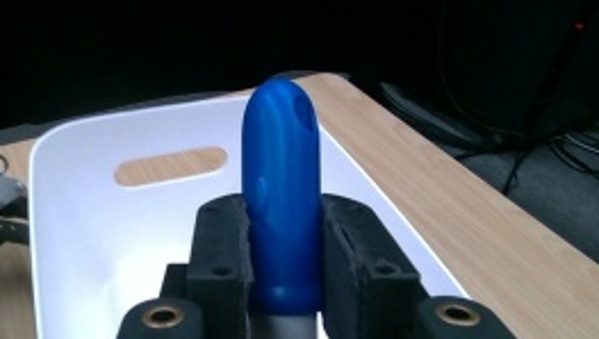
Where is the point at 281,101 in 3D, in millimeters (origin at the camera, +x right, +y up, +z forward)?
(-4, 14, 104)

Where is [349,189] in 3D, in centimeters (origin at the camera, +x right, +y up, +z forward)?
(3.0, -1.3, 30.8)

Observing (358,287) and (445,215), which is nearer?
(358,287)

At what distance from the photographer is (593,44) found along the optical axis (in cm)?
155.8

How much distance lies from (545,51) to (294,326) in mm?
1649

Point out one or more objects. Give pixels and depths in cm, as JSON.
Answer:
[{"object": "bin", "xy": [89, 224], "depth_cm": 34.2}, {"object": "marker", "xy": [281, 189], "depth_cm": 9.8}]

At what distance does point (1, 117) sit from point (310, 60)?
100.5 cm

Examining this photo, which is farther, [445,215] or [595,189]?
[595,189]

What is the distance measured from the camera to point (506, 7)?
154.8 cm

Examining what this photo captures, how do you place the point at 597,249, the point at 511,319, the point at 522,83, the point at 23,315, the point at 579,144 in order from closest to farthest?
the point at 23,315 → the point at 511,319 → the point at 597,249 → the point at 522,83 → the point at 579,144

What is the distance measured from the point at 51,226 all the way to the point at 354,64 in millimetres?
1528

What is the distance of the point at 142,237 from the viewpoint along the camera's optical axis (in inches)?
14.76

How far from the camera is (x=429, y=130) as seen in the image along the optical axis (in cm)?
184.4

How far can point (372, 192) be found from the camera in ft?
0.939

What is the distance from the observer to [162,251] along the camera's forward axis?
0.392 metres

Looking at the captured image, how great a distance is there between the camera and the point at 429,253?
0.250 meters

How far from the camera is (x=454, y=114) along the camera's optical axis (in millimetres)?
1815

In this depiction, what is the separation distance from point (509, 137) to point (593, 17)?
416mm
